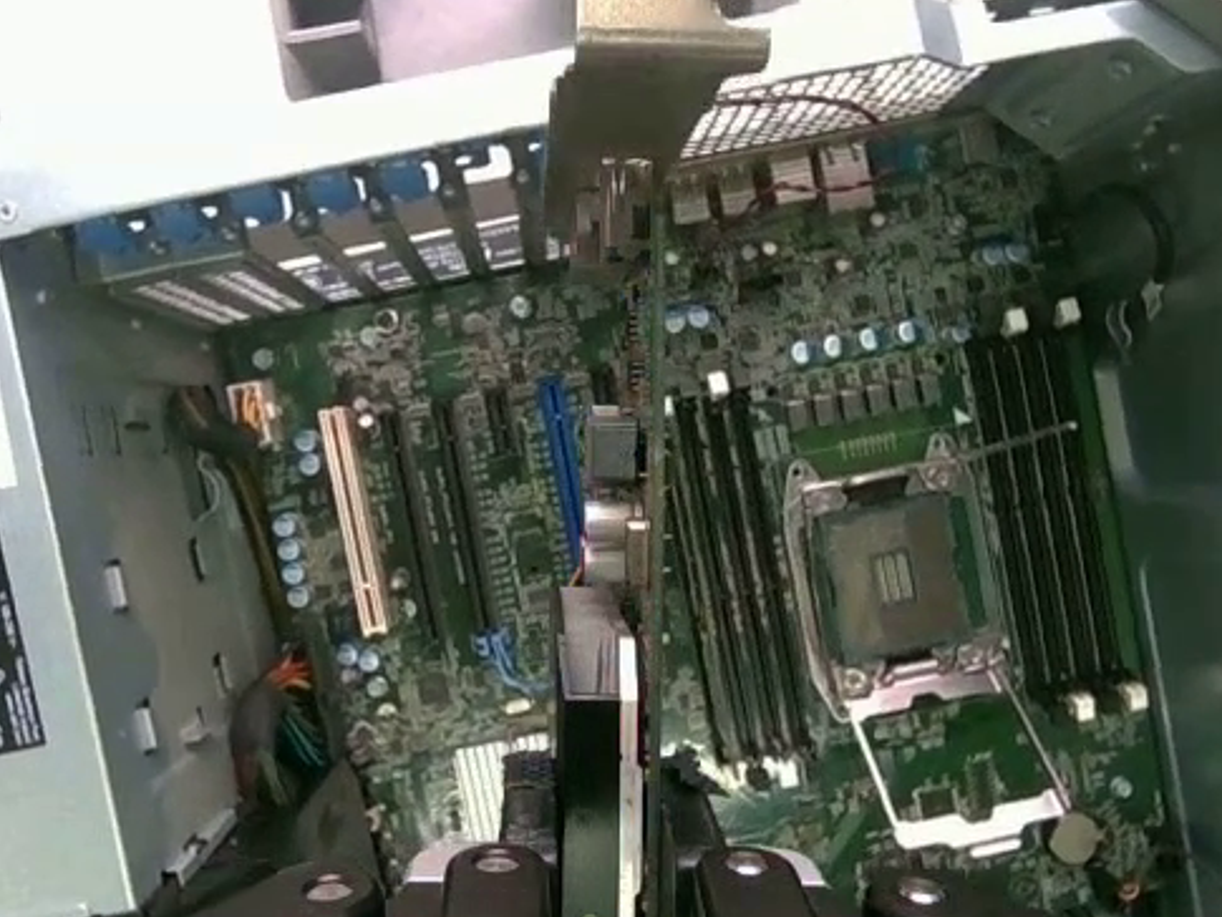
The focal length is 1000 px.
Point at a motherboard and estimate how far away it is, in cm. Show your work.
Position in the image: (893, 522)
Edges: (323, 678), (1109, 491)
Span in pixels = sqrt((1109 - 323)^2 + (678 - 491)^2) = 808 px
Physical span: about 31.1 cm
Distance = focal length * physical span / span in pixels = 1000 * 31.1 / 808 = 38.5 cm
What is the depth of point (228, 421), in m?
0.350
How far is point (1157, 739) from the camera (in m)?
0.385
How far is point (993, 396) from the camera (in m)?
0.379
